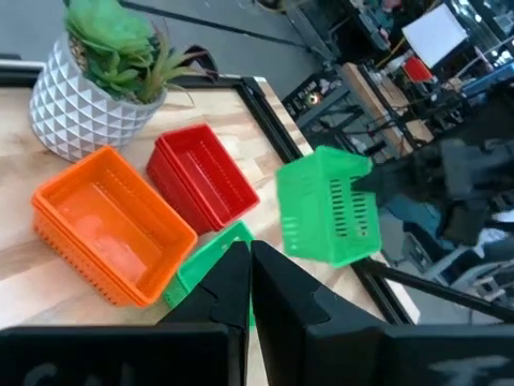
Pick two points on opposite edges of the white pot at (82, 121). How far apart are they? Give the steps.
Real span ~ 12.2 cm
Opposite edges: (38, 80), (134, 135)
Apparent span = sqrt((134 - 38)**2 + (135 - 80)**2) = 111 px
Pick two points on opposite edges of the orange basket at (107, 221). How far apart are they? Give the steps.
Real span ~ 12.0 cm
Opposite edges: (74, 266), (152, 188)
Apparent span = sqrt((152 - 74)**2 + (266 - 188)**2) = 110 px
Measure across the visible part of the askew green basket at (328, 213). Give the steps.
Real span ~ 12.0 cm
Opposite edges: (281, 212), (375, 201)
Apparent span = sqrt((375 - 281)**2 + (212 - 201)**2) = 95 px
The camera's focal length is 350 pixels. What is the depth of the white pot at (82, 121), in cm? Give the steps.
Depth = focal length * real span / apparent span = 350 * 12.2 / 111 = 38.5 cm
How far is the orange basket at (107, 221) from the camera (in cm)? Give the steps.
Depth = focal length * real span / apparent span = 350 * 12.0 / 110 = 38.2 cm
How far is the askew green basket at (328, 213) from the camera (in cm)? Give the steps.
Depth = focal length * real span / apparent span = 350 * 12.0 / 95 = 44.2 cm
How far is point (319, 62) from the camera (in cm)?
479.3
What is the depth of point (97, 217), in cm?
41.7
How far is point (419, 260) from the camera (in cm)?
230.8
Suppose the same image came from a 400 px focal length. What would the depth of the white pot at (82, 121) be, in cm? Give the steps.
Depth = focal length * real span / apparent span = 400 * 12.2 / 111 = 44.0 cm
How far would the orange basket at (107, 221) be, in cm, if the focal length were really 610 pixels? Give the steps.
Depth = focal length * real span / apparent span = 610 * 12.0 / 110 = 66.5 cm
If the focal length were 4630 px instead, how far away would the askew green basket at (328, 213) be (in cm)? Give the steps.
Depth = focal length * real span / apparent span = 4630 * 12.0 / 95 = 584.8 cm
